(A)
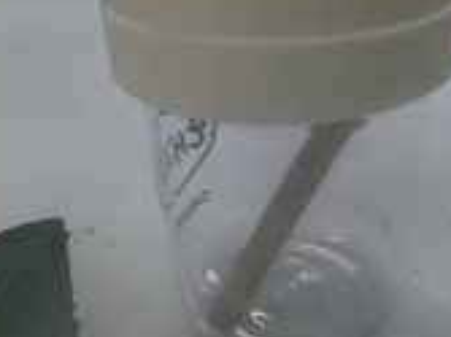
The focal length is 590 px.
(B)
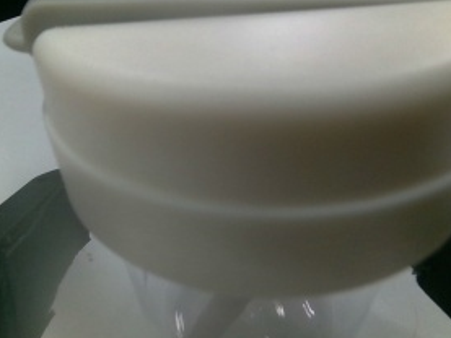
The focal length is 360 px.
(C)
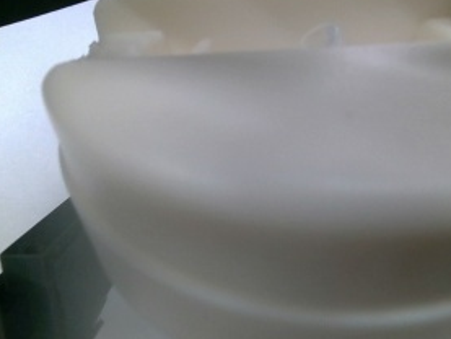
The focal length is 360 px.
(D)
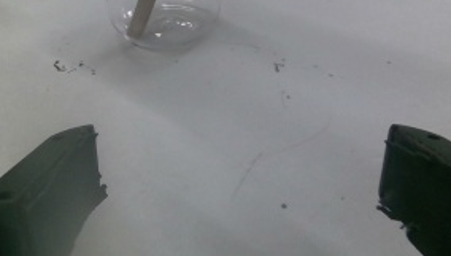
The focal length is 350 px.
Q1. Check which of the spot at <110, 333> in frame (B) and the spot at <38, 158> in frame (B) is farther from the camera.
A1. The spot at <38, 158> in frame (B)

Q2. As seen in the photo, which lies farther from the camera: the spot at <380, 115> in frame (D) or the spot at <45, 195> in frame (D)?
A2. The spot at <380, 115> in frame (D)

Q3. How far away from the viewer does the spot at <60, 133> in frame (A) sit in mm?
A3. 304 millimetres

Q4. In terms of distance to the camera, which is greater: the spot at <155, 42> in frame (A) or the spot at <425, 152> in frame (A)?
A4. The spot at <425, 152> in frame (A)

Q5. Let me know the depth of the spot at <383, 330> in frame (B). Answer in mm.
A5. 133 millimetres

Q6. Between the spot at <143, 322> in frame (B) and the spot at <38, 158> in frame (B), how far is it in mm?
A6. 133 millimetres

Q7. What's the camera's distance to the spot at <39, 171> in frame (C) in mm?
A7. 203 millimetres

